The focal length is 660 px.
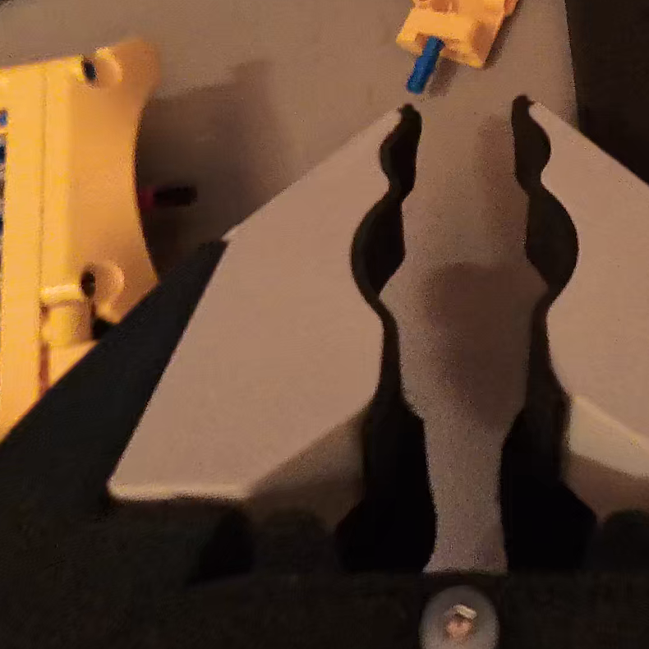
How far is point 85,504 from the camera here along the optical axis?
74mm

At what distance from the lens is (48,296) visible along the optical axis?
0.151m

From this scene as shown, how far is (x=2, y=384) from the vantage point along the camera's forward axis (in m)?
0.152

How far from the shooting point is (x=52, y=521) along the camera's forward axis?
73mm

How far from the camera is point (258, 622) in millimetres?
59

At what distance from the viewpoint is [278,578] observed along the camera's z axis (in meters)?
0.061

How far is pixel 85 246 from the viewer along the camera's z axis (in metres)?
0.151

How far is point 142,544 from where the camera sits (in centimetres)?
7.0

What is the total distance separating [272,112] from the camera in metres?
0.190
